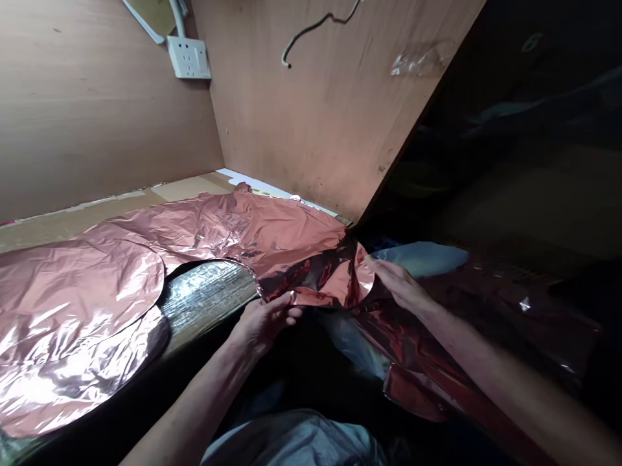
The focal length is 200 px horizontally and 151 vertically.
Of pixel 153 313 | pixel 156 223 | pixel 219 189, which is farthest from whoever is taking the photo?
pixel 219 189

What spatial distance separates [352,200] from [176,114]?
58.1 cm

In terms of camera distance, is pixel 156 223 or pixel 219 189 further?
pixel 219 189

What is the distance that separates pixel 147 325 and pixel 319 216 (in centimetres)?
46.0

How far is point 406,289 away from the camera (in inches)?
13.57

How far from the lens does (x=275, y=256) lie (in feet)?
1.330

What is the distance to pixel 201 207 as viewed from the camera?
52.6cm

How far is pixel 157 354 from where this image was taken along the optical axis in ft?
0.837

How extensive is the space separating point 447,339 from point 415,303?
0.224ft

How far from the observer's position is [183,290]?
341 millimetres

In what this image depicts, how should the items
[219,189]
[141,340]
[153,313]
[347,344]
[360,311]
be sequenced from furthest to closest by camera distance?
[219,189], [360,311], [347,344], [153,313], [141,340]

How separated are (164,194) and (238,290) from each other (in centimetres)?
47.4

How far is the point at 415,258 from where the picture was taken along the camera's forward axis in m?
0.489

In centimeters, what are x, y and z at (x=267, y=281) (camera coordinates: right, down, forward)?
(-7.2, 10.6, 32.8)

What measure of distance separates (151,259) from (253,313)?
0.837 feet

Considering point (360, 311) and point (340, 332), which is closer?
point (340, 332)

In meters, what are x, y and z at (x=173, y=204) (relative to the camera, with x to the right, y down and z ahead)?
(-0.377, -0.104, 0.519)

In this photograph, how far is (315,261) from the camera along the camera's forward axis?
0.398 meters

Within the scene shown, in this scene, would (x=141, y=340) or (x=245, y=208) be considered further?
(x=245, y=208)

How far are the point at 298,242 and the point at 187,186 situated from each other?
0.456m

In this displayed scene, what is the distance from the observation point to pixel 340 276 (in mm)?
389

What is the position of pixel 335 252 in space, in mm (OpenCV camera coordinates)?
(49, 55, 438)

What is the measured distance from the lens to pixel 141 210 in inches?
19.01
